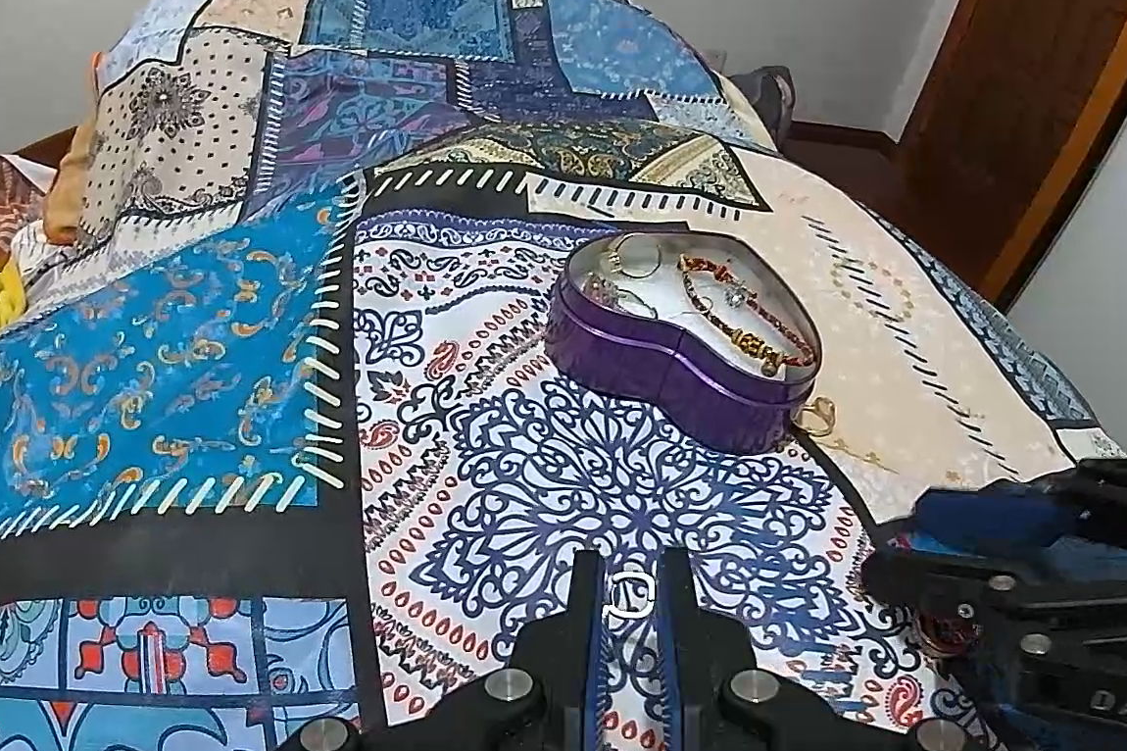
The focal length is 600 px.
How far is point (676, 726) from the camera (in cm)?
7.6
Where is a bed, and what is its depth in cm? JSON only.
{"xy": [193, 375], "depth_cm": 19.3}
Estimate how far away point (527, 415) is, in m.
0.196
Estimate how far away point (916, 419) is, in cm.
25.5
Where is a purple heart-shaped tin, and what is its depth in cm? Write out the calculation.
Location: (683, 365)
Endpoints: (565, 266), (812, 387)
Apparent size = √((812 − 565)² + (387 − 266)²) = 275 px
True size ≈ 9.7 cm
Distance from the camera = focal length × true size / apparent size = 600 × 9.7 / 275 = 21.2 cm
